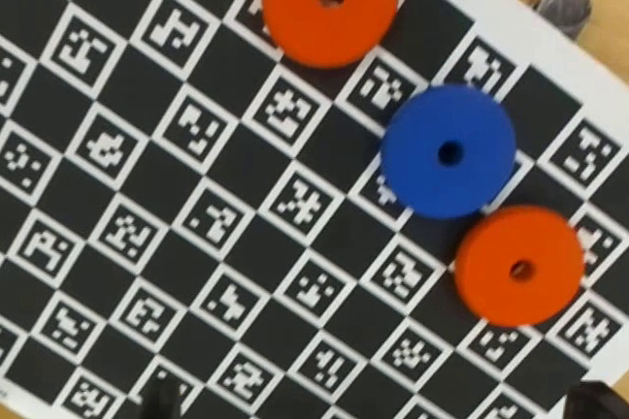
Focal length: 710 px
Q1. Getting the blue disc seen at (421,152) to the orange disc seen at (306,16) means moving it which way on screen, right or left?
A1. Left

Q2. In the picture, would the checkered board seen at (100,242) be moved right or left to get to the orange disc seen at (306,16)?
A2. Right

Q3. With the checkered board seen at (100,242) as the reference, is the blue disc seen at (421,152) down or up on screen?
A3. Up

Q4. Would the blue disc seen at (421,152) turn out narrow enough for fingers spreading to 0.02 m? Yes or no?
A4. No

